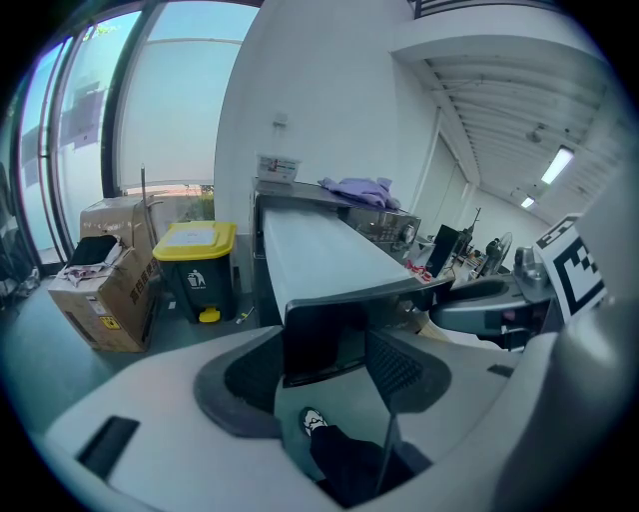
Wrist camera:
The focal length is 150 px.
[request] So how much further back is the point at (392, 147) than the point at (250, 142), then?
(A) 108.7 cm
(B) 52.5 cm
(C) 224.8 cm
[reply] B
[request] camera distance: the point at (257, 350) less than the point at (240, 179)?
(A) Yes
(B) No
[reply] A
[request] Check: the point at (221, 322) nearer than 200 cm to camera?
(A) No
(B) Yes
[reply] B
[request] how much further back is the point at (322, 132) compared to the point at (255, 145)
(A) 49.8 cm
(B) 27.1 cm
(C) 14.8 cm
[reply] C
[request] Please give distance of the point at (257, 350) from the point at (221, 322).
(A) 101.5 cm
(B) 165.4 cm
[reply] A
